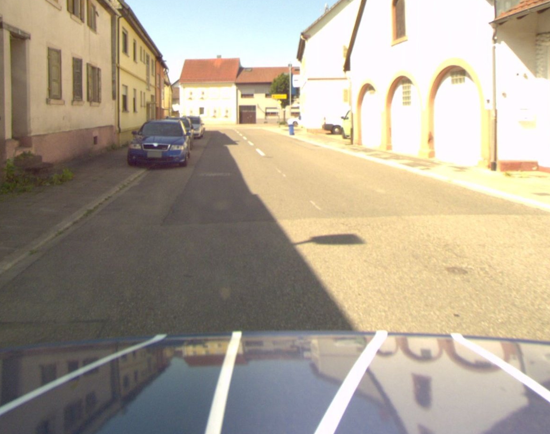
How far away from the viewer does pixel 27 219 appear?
677cm

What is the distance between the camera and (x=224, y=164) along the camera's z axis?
14458mm

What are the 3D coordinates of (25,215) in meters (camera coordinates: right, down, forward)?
(-4.19, -0.01, 7.00)

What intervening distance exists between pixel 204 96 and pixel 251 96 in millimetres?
8009

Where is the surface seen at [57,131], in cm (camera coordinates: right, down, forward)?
(-619, -237, 1142)

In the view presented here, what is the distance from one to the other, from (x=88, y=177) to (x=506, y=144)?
10.8 m

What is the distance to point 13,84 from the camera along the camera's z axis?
9.17m

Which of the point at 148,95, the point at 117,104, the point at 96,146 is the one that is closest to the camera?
the point at 96,146

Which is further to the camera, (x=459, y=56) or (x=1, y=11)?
(x=459, y=56)

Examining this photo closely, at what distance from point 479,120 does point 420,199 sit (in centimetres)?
517

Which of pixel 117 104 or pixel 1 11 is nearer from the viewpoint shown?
pixel 1 11

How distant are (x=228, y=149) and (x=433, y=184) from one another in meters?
11.5

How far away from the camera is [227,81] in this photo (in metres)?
68.7

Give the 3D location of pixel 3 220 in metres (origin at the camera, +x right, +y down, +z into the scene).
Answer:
(-4.38, 0.05, 6.70)

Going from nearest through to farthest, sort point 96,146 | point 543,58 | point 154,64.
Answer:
point 543,58 → point 96,146 → point 154,64

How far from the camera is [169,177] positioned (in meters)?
11.6

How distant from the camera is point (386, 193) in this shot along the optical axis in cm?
935

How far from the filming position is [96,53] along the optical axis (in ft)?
49.7

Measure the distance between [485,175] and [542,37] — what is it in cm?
376

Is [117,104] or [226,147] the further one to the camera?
[226,147]

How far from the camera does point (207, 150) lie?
19999 millimetres

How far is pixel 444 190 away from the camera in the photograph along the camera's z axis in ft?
32.5

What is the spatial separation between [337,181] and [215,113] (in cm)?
6266
